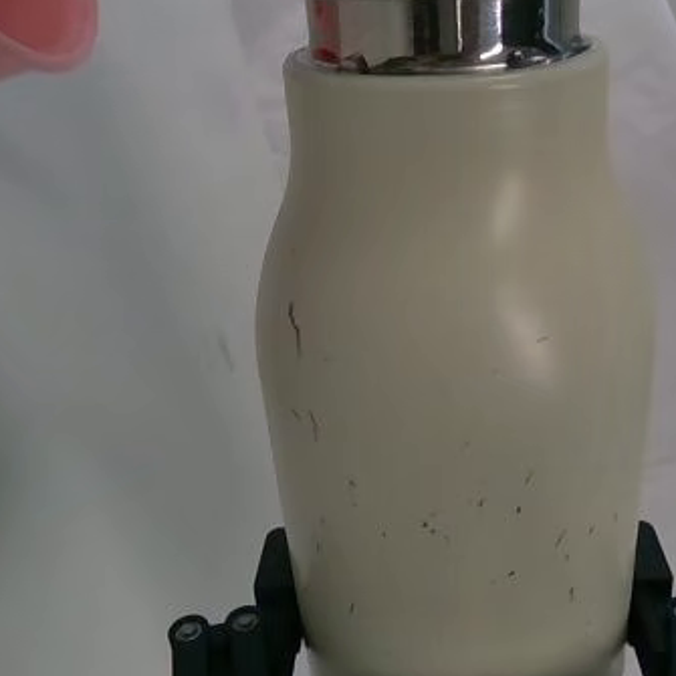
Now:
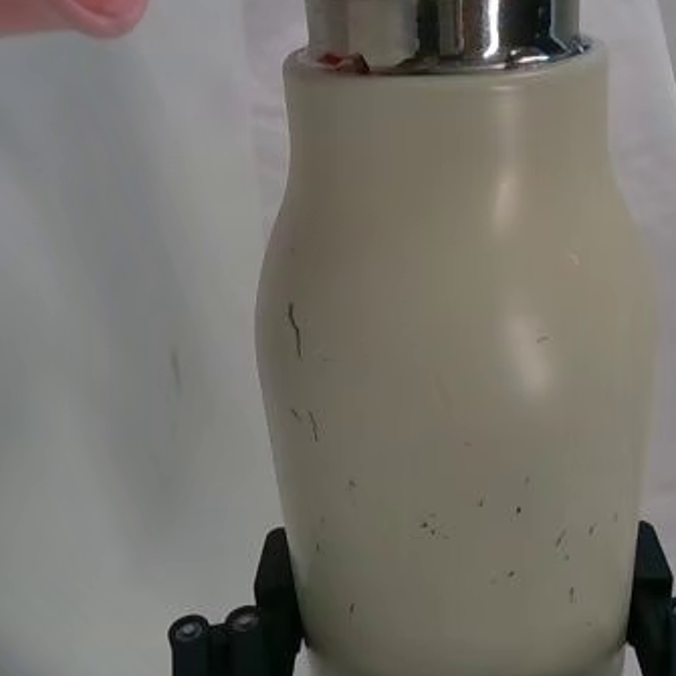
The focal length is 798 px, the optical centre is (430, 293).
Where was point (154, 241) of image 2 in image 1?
[183, 240]
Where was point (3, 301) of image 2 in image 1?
[53, 313]
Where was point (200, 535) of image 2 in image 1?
[276, 495]
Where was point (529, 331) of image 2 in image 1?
moved
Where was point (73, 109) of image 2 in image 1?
[84, 135]
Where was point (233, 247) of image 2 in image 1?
[261, 233]
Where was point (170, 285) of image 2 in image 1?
[206, 277]
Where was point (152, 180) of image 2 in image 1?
[170, 185]
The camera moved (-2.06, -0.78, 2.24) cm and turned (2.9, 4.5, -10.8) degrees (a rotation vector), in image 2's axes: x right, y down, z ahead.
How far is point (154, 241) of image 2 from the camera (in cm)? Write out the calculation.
In image 1: (183, 240)
Lens distortion: small
With the camera's turn undone = (183, 240) rotated by (-2.9, -4.5, 10.8) degrees = (125, 227)
Shift in x = 125 - 154 = -29 px
Pixels from centre = 125 - 430 = -305 px
Depth = (focal length × move right - pixels from centre × move ahead) / shift = (798 × (-2.06) - (-305) × 2.24) / (-29) = (-1643.88 - (-683.2)) / (-29) = -960.68 / (-29) = 33.1 cm
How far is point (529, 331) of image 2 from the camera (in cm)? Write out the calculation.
In image 1: it moved, so can't triangulate
Estimated depth ≈ 11.0 cm
